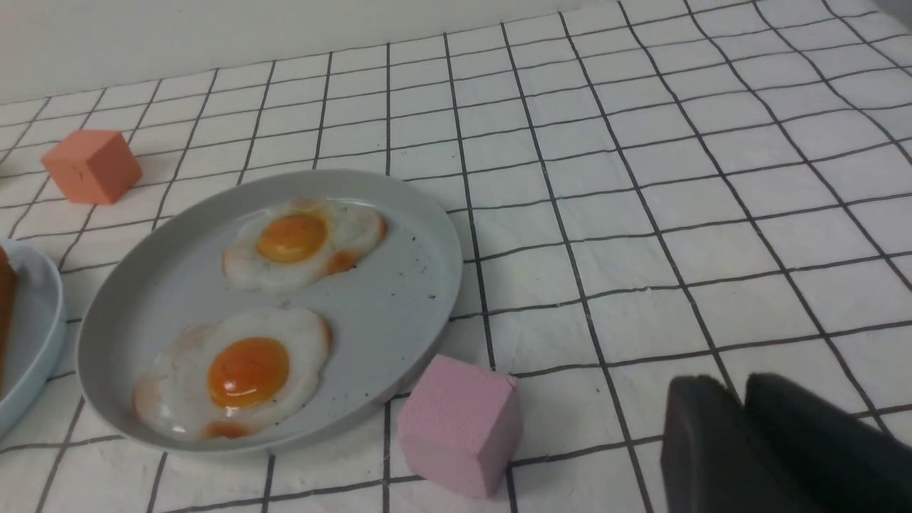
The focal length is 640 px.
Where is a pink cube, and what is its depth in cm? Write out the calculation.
Position in the image: (460, 419)
Edge pixels: (437, 483), (482, 369)
Size in pixels = sqrt((482 - 437)^2 + (483 - 369)^2) = 123 px
True size: about 4.7 cm
Distance = focal length * true size / size in pixels = 640 * 4.7 / 123 = 24.5 cm
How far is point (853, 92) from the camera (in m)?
0.402
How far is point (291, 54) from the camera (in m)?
0.549
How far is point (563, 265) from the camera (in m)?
0.327
